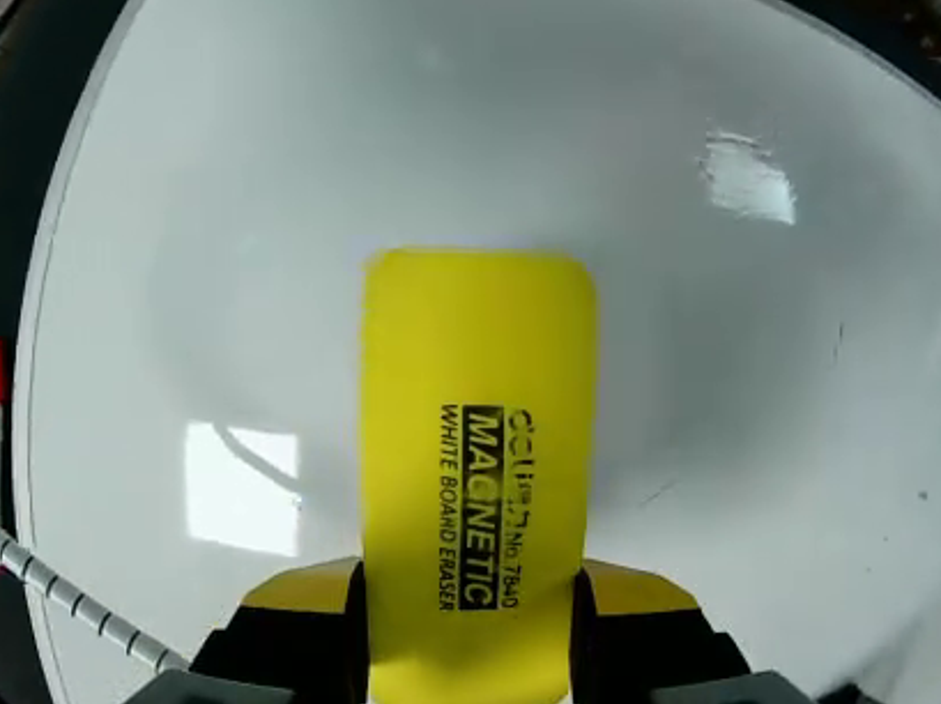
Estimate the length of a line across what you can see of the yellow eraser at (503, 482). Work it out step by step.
Physical size ≈ 4.2 cm
Edges: (363, 479), (586, 485)
Size in pixels = √((586 - 363)² + (485 - 479)²) = 223 px
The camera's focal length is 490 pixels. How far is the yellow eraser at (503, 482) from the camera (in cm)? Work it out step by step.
Distance from the camera = focal length × physical size / size in pixels = 490 × 4.2 / 223 = 9.2 cm
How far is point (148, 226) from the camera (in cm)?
19.4
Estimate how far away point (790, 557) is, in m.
0.199
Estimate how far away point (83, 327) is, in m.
0.189
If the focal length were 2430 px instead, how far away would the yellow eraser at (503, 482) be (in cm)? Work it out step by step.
Distance from the camera = focal length × physical size / size in pixels = 2430 × 4.2 / 223 = 45.8 cm
